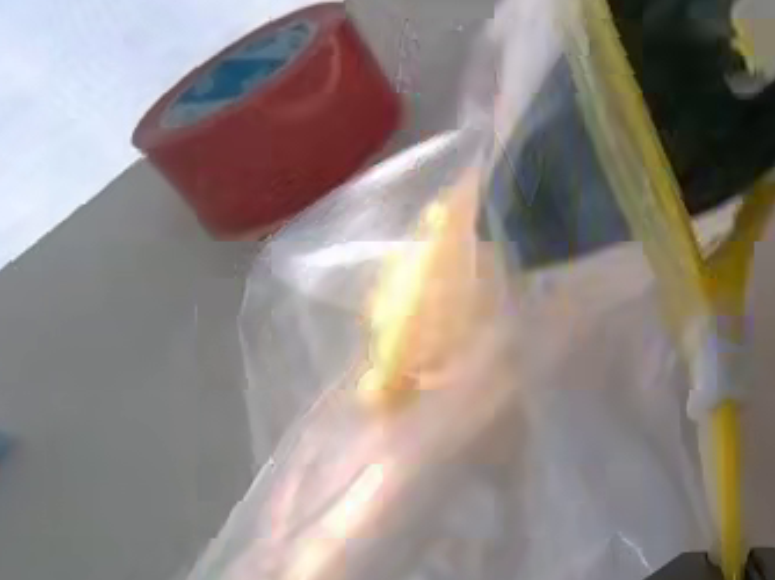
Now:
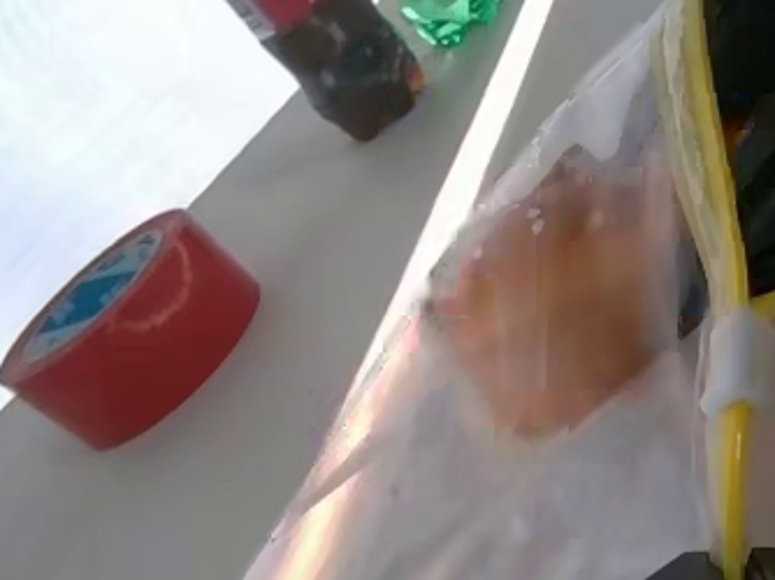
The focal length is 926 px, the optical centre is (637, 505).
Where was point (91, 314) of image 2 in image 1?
[231, 95]
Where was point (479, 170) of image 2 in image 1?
hidden
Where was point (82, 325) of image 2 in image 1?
[220, 105]
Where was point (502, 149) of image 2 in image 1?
hidden
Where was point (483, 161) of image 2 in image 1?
hidden
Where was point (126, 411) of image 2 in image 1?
[249, 202]
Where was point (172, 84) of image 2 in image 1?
out of view
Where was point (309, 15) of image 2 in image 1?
out of view
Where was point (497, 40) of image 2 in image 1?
out of view
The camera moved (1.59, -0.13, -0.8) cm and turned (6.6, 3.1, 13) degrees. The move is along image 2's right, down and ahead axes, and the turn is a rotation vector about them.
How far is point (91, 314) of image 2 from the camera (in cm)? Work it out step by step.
In image 1: (231, 95)
Lens distortion: small
With the camera's turn undone = (231, 95) rotated by (-6.6, -3.1, -13) degrees = (117, 311)
Parallax in x = 117 - 91 = 26 px
Pixels from centre = 117 - 637 = -520 px
Depth = (focal length × move right - pixels from centre × move ahead) / parallax = (926 × 1.59 - (-520) × (-0.8)) / 26 = (1472.34 - 416) / 26 = 1056.34 / 26 = 40.6 cm
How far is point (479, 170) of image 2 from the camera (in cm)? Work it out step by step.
In image 1: hidden, so can't triangulate
Estimated depth ≈ 38.8 cm
